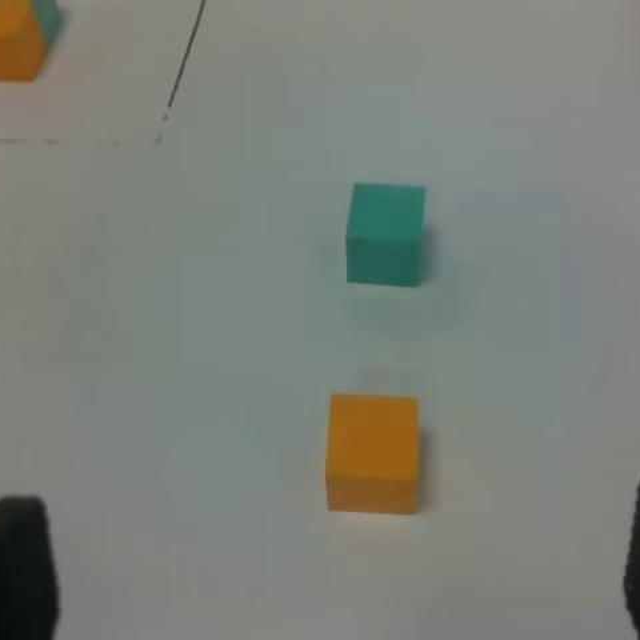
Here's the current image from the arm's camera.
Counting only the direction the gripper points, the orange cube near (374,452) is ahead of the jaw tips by 20.4 cm.
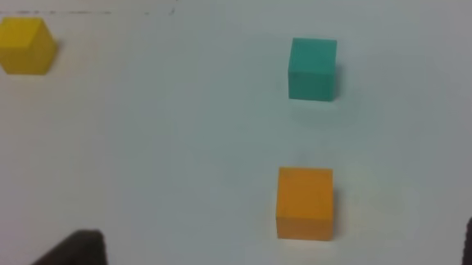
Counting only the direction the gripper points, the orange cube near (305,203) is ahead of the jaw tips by 20.4 cm.
